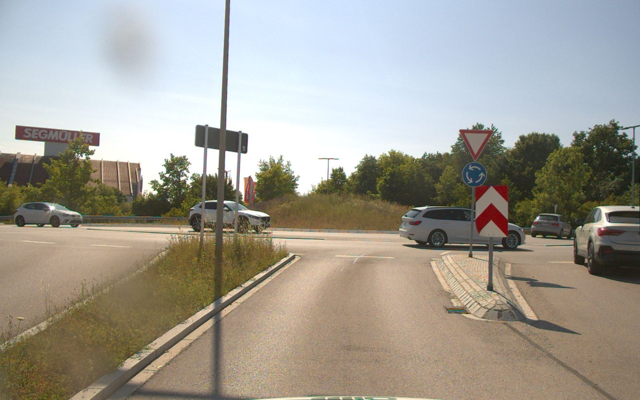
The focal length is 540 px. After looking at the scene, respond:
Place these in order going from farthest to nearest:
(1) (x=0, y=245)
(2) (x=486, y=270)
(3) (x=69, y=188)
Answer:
(3) (x=69, y=188) > (1) (x=0, y=245) > (2) (x=486, y=270)

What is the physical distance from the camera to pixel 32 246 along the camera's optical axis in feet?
52.4

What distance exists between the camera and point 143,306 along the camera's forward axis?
676 cm

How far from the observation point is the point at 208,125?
13.2 m

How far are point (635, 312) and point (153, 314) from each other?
658 centimetres

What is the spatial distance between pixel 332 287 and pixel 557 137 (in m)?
75.3

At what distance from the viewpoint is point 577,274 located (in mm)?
11793

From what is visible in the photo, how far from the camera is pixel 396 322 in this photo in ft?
21.9

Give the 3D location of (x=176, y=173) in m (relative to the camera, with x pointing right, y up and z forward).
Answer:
(-20.16, 2.98, 72.74)

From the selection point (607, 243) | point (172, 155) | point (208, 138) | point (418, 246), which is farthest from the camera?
point (172, 155)

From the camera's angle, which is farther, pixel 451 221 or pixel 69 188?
pixel 69 188

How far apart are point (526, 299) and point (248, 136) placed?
8.22m

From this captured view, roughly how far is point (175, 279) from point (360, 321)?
285cm

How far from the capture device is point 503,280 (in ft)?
31.0

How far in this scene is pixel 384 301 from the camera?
8161 millimetres

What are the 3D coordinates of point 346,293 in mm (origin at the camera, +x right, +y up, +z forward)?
(346, -1506, 8813)

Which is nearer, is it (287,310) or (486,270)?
(287,310)

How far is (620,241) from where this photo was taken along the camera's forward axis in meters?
11.6

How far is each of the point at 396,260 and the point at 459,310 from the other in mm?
6356

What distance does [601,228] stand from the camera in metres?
12.1

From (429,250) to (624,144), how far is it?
6229 centimetres

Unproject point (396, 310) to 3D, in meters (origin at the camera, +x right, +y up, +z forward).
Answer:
(1.00, -1.54, 7.63)

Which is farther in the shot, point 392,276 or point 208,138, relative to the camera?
point 208,138
